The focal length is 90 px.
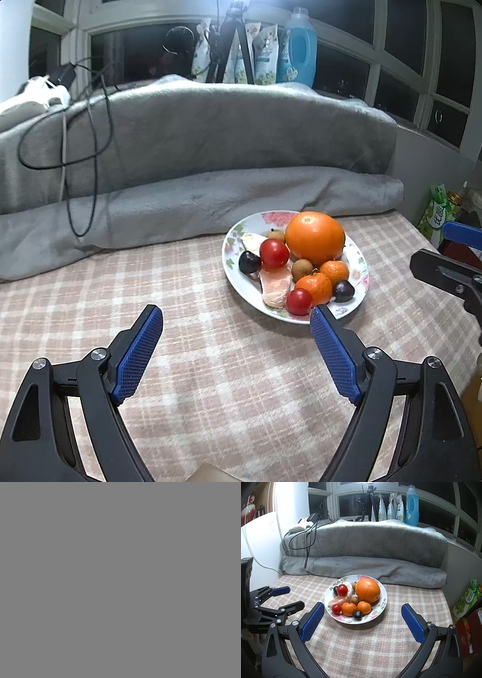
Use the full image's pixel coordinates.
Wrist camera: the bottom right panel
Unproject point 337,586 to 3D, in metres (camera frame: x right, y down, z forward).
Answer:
(-0.082, 0.029, 0.300)

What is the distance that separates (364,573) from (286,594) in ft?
1.14

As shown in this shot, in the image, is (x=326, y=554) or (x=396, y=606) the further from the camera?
(x=326, y=554)

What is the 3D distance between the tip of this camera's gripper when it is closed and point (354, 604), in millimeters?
108

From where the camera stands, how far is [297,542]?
0.36 meters

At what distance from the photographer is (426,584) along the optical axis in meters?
0.28

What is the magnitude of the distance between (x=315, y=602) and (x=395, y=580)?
290 millimetres

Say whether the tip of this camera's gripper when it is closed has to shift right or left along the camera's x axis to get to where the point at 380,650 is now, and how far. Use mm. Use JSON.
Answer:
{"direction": "right", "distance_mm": 41}

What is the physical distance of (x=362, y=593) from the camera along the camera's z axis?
24.0 centimetres

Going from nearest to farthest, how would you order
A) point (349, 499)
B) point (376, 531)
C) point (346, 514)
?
point (376, 531), point (349, 499), point (346, 514)

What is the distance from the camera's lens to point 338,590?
248 millimetres

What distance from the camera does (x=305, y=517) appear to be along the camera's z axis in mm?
503

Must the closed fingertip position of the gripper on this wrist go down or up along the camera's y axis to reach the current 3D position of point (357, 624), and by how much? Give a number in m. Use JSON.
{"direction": "down", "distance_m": 0.087}

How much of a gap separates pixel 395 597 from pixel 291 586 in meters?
0.44

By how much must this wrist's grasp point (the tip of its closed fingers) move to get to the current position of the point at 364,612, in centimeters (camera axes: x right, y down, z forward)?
(0.6, 5.1, 8.8)

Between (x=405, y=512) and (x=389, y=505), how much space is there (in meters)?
0.12

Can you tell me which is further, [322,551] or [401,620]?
[322,551]

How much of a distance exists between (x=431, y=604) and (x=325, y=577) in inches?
16.90

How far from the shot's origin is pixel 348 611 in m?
0.21

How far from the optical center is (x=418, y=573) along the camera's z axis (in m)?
0.29

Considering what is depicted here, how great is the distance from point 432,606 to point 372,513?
508 mm

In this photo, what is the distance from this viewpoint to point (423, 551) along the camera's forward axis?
10.97 inches

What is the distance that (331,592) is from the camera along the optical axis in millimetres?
278

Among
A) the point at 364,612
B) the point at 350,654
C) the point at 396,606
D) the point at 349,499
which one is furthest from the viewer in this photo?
the point at 349,499

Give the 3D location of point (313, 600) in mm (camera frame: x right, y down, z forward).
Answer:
(-169, 81, 284)

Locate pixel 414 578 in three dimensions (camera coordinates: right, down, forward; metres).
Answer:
(0.185, 0.005, 0.296)
